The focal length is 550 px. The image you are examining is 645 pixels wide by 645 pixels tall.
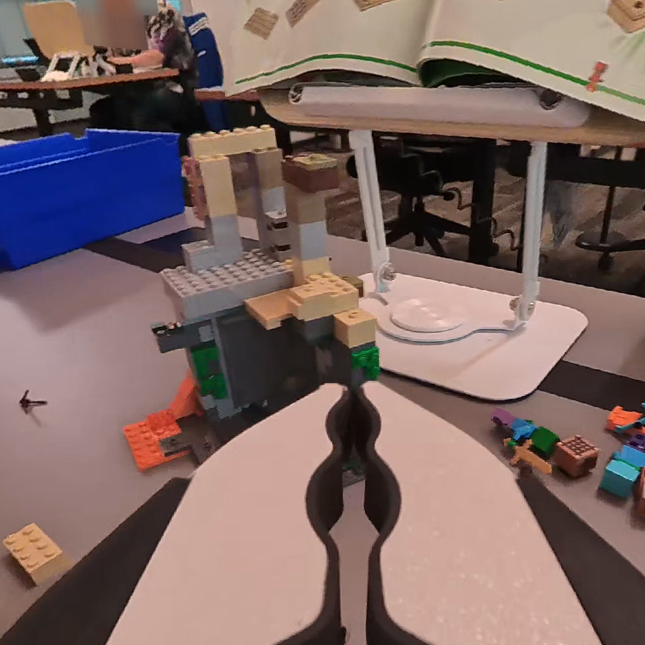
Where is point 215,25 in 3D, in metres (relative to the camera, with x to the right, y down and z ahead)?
(-0.910, -2.498, 5.520)

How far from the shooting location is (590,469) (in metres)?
0.285

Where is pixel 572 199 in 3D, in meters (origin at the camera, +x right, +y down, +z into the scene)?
(1.054, -0.487, 2.401)

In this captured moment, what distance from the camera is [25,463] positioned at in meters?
0.342

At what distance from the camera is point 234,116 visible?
2.430 metres

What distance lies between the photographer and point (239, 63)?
485 mm

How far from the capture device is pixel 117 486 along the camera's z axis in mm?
315

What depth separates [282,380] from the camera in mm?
372

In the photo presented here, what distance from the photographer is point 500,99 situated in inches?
13.09

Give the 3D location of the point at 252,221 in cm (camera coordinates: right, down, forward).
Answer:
(-9.3, -12.5, 80.0)

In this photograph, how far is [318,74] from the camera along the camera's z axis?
43.2 centimetres

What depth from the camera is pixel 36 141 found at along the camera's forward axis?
2.939 feet

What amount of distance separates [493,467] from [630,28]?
28.0 centimetres
